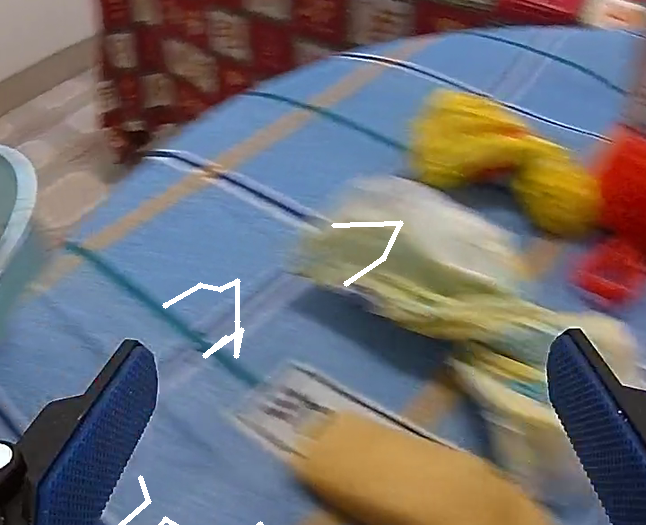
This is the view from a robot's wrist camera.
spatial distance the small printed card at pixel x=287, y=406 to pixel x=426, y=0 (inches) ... 21.5
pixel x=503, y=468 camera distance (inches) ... 6.5
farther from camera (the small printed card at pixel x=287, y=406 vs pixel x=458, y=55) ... pixel x=458, y=55
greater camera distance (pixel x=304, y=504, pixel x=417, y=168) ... pixel x=417, y=168
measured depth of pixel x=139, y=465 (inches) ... 6.7
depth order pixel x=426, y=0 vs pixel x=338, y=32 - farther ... pixel x=338, y=32
